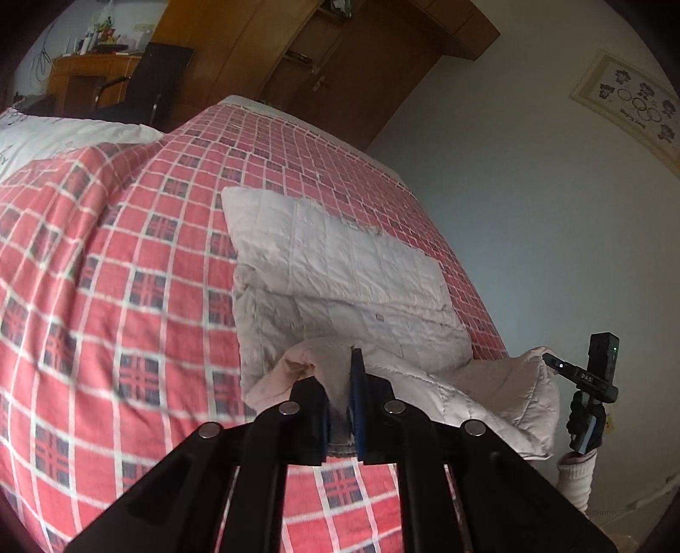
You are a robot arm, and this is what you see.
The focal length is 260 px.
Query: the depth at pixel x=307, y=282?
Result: 0.334 metres
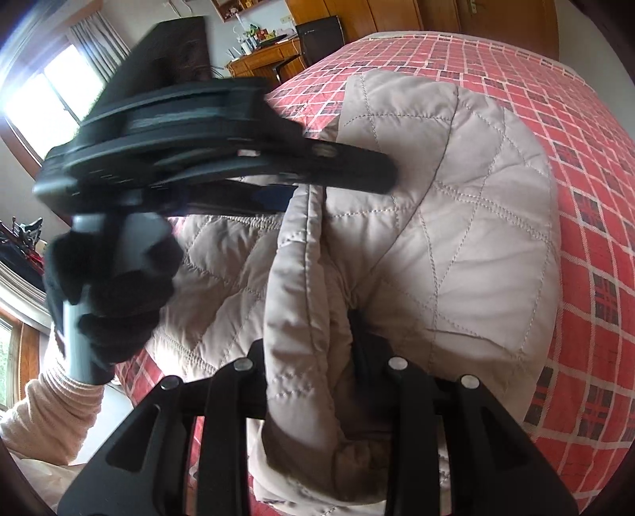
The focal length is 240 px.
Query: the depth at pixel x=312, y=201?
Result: 0.116 metres
